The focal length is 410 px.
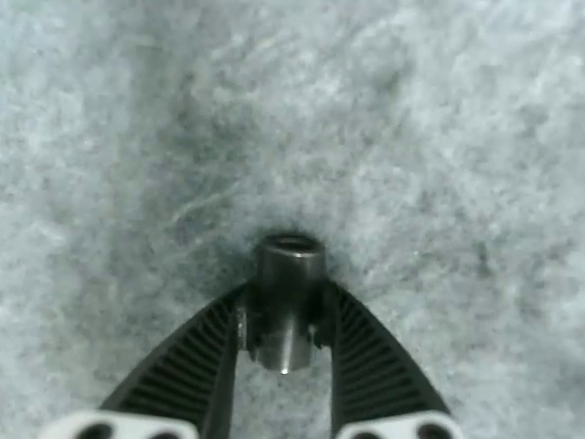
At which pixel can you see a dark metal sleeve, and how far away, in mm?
[288,293], 111 mm

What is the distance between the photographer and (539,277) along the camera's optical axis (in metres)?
0.103

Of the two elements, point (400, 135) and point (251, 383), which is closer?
point (400, 135)

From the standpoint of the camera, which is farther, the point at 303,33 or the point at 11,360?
the point at 11,360

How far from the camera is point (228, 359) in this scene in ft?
0.321

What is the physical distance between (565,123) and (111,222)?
0.419 ft

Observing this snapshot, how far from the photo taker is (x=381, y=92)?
10.6cm

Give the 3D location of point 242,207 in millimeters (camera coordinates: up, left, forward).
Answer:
(4, 18, 122)

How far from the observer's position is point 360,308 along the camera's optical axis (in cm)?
11.5

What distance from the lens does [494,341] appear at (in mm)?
110

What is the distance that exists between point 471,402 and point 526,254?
1.75 inches

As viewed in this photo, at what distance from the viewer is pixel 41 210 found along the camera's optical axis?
133 millimetres

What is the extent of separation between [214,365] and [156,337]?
51 millimetres

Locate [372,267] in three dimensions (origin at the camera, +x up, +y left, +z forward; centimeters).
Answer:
(-1.3, -2.0, 11.5)

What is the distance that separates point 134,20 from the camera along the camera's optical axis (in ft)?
0.377

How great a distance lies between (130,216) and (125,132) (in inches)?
1.01

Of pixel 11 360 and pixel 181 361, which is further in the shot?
pixel 11 360

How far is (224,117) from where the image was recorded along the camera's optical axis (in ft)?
0.387
